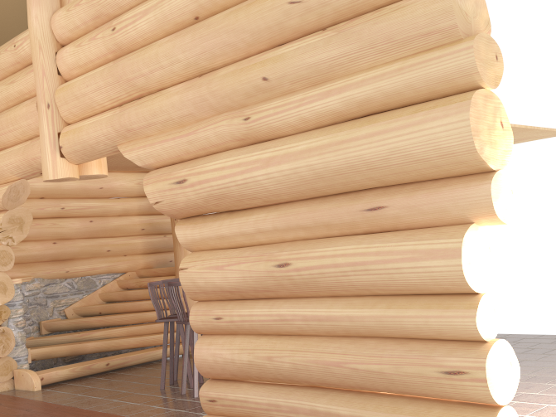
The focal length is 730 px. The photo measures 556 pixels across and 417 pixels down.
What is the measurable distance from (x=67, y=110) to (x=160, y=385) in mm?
3442

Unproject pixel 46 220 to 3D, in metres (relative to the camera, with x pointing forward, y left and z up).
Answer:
(11.86, 3.75, -0.19)

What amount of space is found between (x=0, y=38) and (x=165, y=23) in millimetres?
6804

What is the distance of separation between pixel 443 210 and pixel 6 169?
628 centimetres

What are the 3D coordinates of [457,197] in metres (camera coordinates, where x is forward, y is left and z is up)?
(4.74, -1.15, 0.07)

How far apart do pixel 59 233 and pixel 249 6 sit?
710 centimetres

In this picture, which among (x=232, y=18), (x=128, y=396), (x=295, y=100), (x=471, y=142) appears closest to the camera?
(x=471, y=142)

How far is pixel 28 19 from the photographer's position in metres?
8.40

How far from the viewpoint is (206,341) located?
256 inches

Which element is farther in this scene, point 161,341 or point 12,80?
point 161,341

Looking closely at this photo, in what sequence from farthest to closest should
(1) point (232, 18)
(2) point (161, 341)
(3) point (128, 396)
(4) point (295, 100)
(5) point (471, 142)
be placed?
(2) point (161, 341) > (3) point (128, 396) > (1) point (232, 18) > (4) point (295, 100) > (5) point (471, 142)

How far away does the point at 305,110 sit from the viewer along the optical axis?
18.3 ft

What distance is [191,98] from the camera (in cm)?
649

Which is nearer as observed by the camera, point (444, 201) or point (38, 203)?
point (444, 201)

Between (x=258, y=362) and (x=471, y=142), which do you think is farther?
(x=258, y=362)

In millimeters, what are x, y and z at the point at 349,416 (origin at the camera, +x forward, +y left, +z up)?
(5294, -520, -1516)

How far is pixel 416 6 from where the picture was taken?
486cm

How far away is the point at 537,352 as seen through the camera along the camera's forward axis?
9.18 metres

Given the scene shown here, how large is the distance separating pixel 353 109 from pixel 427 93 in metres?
0.61

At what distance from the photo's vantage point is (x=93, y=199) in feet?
41.0

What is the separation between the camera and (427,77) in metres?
4.83

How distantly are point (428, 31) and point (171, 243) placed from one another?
928cm

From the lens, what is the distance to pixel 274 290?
19.2 feet
